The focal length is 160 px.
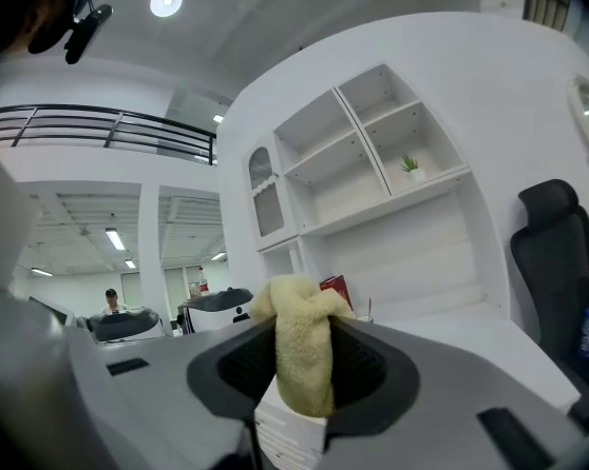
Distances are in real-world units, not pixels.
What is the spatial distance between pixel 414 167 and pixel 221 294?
1.335 m

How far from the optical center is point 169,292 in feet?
16.427

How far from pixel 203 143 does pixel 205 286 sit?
245.0 cm

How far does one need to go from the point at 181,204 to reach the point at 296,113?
2.266 metres

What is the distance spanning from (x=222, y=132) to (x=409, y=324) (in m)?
3.052

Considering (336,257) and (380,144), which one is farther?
(336,257)

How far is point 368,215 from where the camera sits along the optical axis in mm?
639

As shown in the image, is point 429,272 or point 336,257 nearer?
point 429,272

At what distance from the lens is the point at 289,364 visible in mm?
83

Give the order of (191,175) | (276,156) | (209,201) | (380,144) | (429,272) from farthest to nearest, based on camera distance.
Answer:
(209,201)
(191,175)
(276,156)
(380,144)
(429,272)

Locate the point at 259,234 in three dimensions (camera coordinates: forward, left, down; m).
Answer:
(0.849, 0.191, -0.003)

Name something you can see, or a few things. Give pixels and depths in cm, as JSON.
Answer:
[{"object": "small plant", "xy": [411, 165], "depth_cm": 44.9}]

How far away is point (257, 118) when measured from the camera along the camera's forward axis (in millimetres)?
1427

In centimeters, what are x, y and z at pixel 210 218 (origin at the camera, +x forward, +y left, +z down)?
(295.3, 164.8, -32.5)

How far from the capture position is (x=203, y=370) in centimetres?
4.0

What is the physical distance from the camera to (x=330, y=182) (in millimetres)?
871

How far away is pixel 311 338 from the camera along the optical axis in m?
0.084

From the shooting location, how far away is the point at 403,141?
0.607 meters
